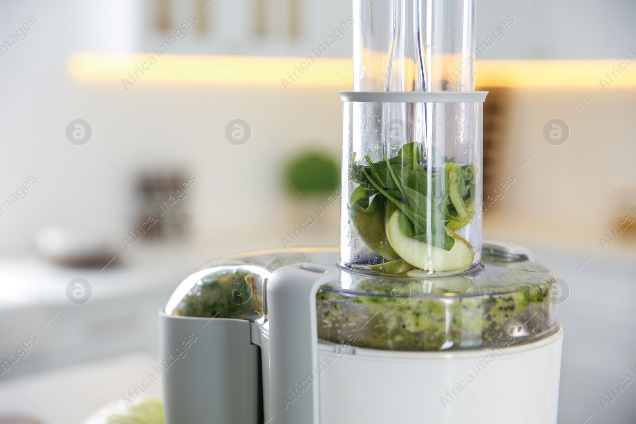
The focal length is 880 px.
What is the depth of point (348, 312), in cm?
49.8
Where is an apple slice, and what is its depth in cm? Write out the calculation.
Position in the image: (426, 250)
Opposite edges: (386, 232), (469, 265)
Apparent size = sqrt((469 - 386)^2 + (265 - 232)^2) = 89 px
True size: about 5.3 cm
Depth = focal length * true size / apparent size = 880 * 5.3 / 89 = 52.4 cm
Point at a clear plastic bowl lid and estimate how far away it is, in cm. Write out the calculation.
Position in the image: (391, 302)
Opposite edges: (175, 292), (553, 308)
Apparent size = sqrt((553 - 175)^2 + (308 - 292)^2) = 378 px
True size: about 21.8 cm
Depth = focal length * true size / apparent size = 880 * 21.8 / 378 = 50.8 cm
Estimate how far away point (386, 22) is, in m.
0.532
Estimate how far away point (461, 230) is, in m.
0.527
